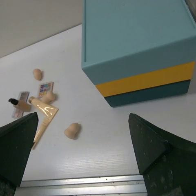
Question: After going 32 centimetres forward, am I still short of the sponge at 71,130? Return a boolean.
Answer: false

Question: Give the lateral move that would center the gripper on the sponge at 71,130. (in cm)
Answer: 5.3 centimetres to the left

